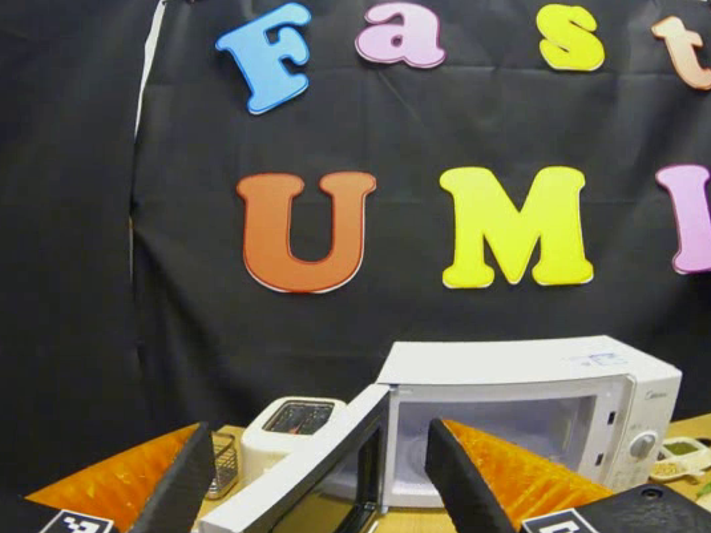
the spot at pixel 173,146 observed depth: 38.6 inches
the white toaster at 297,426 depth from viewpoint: 21.8 inches
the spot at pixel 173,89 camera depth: 39.0 inches
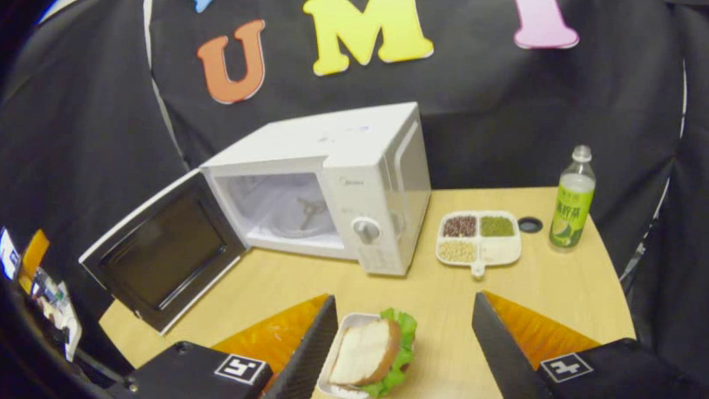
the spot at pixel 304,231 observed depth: 23.5 inches
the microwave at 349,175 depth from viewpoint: 14.7 inches
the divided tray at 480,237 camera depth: 19.6 inches
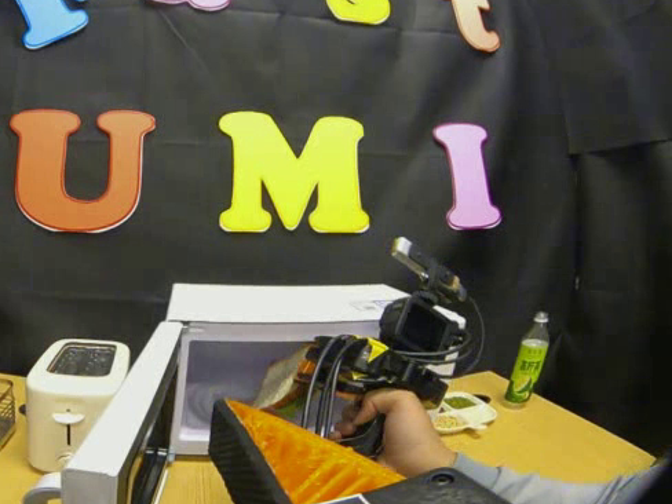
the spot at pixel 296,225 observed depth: 39.1 inches
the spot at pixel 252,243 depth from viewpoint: 37.9 inches
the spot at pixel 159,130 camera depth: 34.4 inches
